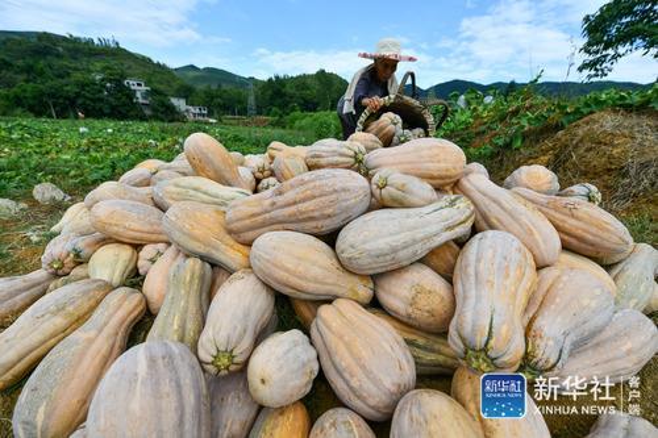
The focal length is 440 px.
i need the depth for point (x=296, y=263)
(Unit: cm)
About 119.4 cm.
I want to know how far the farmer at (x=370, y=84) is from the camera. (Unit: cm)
That's 294.3 cm.
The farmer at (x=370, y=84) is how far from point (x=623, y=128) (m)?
Straight line: 1.491 m.
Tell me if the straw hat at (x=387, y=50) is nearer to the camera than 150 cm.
no
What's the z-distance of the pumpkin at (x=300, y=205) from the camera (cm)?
The pumpkin at (x=300, y=205) sits about 127.3 cm away.
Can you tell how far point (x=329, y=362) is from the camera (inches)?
Its depth is about 44.8 in.
